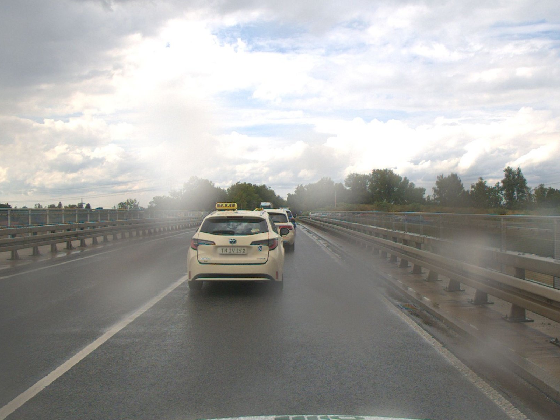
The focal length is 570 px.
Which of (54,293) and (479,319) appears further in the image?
(54,293)

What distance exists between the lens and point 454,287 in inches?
386

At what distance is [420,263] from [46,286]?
23.5 feet

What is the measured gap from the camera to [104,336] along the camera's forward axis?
22.0 ft

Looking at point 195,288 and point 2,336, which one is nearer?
point 2,336

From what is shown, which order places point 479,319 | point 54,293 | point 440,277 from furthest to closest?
point 440,277, point 54,293, point 479,319

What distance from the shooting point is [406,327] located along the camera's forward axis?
7.35 m

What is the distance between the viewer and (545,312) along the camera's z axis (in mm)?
5879

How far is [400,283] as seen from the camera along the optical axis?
1107cm

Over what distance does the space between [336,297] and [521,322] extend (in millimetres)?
3309

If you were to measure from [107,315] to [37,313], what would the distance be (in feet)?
3.74

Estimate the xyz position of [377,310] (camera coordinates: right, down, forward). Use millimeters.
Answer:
(1453, 1441, 8434)

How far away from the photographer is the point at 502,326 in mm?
6851

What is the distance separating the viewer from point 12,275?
1245cm

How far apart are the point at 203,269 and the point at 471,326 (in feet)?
14.7

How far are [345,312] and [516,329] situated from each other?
2.49m

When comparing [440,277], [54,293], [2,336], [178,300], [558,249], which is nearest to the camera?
[2,336]

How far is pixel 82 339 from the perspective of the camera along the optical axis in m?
6.65

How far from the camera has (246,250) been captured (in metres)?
9.56

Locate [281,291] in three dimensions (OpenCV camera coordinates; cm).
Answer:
(3, 135, 979)

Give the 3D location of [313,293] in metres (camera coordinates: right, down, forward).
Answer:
(0.61, 1.42, 10.11)

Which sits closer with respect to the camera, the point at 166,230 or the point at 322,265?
the point at 322,265

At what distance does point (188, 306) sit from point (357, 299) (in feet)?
9.20
